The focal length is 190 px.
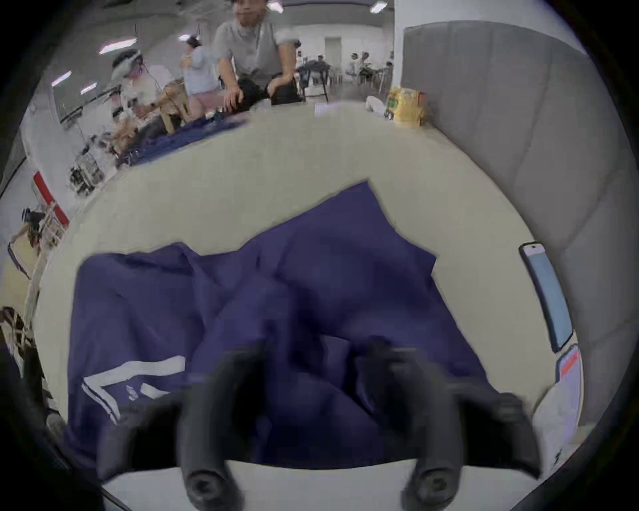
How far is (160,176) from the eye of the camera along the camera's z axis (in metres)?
0.341

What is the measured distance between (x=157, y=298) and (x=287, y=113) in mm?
631

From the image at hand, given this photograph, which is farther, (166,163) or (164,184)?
(166,163)

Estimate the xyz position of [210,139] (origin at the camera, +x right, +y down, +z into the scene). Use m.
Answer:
(-0.323, -0.345, 0.433)

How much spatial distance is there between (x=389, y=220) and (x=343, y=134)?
0.267 metres

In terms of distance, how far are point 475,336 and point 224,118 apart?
97.4 centimetres

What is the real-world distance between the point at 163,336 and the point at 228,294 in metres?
0.089

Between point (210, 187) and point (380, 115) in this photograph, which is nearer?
point (210, 187)

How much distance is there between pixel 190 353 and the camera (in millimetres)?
125

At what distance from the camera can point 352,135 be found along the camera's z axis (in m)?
0.351

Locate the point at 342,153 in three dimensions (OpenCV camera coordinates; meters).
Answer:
(0.041, -0.178, 0.296)

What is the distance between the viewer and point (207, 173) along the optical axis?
0.298 metres

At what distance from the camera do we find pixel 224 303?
0.139 meters

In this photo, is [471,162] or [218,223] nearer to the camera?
[218,223]

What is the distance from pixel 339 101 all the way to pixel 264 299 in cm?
82.1

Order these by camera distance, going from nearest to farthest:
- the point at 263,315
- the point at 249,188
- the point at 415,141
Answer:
1. the point at 263,315
2. the point at 249,188
3. the point at 415,141

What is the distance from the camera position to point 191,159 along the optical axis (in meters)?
0.361

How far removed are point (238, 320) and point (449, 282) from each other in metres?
0.188

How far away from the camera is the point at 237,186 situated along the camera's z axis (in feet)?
0.847

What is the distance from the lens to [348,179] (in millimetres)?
250

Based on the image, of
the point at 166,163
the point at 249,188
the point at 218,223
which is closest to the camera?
the point at 218,223

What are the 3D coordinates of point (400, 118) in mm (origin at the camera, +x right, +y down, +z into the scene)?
(219, -370, 392)

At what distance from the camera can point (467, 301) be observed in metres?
0.144
